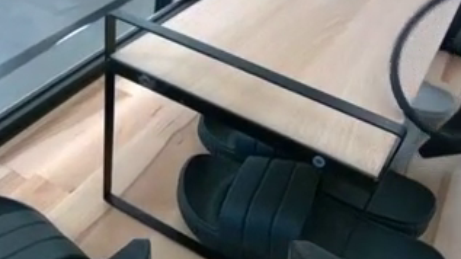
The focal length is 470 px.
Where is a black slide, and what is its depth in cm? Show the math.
Location: (256, 204)
Endpoints: (178, 198), (431, 247)
Size in pixels = √((431 − 178)² + (247 − 198)²) = 258 px
Physical size ≈ 22.5 cm
Distance = focal length × physical size / size in pixels = 470 × 22.5 / 258 = 41.0 cm
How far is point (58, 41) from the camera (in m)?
2.25
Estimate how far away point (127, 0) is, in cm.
264.1
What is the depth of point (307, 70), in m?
0.33
